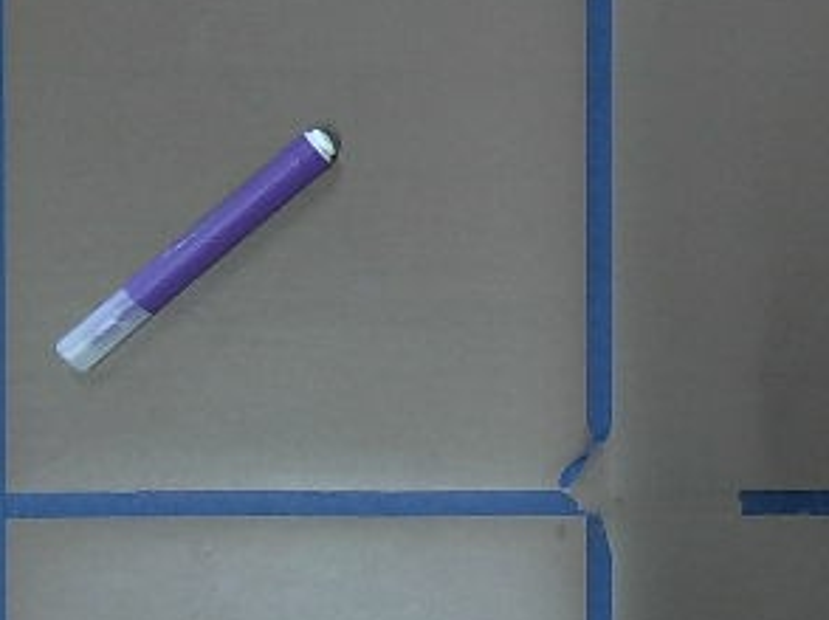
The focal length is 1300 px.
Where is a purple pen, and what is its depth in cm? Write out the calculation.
Pixel: (305, 156)
Edges: (66, 359), (333, 134)
Size in the image = sqrt((333 - 66)^2 + (359 - 134)^2) = 349 px
True size: about 13.7 cm
Depth = focal length * true size / size in the image = 1300 * 13.7 / 349 = 51.0 cm
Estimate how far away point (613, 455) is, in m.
0.517
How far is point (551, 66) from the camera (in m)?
0.516
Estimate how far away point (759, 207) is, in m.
0.517
